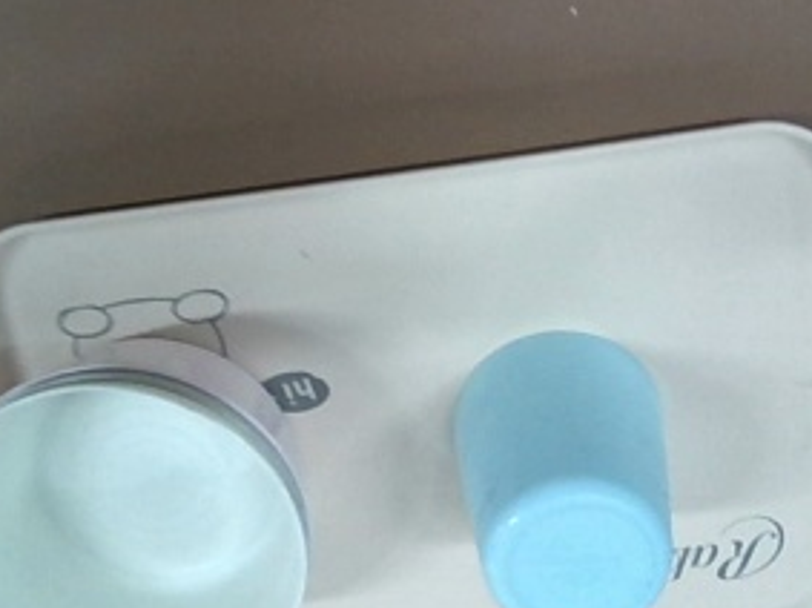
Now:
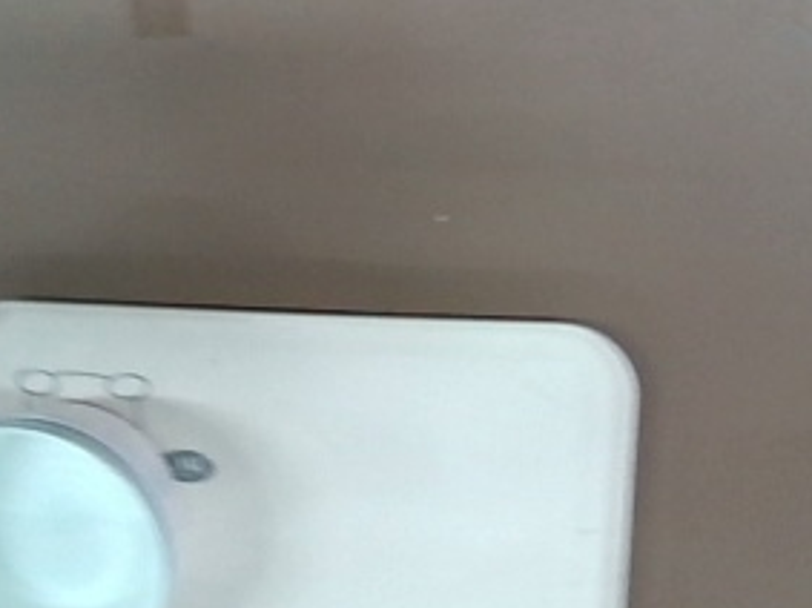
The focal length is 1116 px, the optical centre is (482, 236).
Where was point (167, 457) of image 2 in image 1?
[270, 385]
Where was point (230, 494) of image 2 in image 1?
[356, 416]
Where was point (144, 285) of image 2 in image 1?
[197, 172]
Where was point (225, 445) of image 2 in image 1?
[338, 358]
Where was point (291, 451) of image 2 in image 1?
[423, 350]
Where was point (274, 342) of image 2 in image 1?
[378, 216]
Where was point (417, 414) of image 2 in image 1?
[577, 274]
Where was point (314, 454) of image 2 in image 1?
[453, 348]
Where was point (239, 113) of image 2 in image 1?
out of view
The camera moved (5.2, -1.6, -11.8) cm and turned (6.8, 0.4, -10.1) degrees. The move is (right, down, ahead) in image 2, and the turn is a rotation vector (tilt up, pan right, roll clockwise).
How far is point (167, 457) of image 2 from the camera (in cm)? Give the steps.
Match in image 1: (270, 385)
Lens distortion: small
Without the rotation = (270, 385) rotated by (-6.8, -0.4, 10.1) degrees = (222, 481)
Parallax in x = 222 - 167 = 55 px
Pixels from centre = 222 - 482 = -260 px
Depth = (focal length · move right - pixels from centre · move ahead) / parallax = (1116 · 5.2 - (-260) · (-11.8)) / 55 = (5803.2 - 3068) / 55 = 2735.2 / 55 = 49.7 cm
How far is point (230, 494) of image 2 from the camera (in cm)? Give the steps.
Match in image 1: (356, 416)
Lens distortion: small
Without the rotation = (356, 416) rotated by (-6.8, -0.4, 10.1) degrees = (303, 528)
Parallax in x = 303 - 230 = 73 px
Pixels from centre = 303 - 482 = -179 px
Depth = (focal length · move right - pixels from centre · move ahead) / parallax = (1116 · 5.2 - (-179) · (-11.8)) / 73 = (5803.2 - 2112.2) / 73 = 3691 / 73 = 50.6 cm
